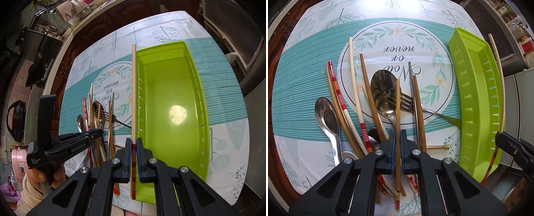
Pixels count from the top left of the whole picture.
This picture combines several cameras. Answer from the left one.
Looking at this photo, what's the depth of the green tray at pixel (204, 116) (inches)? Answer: 4.7 inches
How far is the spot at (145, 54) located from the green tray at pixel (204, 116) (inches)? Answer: 6.9 inches
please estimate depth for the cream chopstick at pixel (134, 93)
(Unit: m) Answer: 0.170 meters
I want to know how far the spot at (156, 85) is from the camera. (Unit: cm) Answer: 20.5 centimeters
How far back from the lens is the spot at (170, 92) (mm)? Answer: 189 millimeters
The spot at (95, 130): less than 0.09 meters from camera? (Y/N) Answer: N
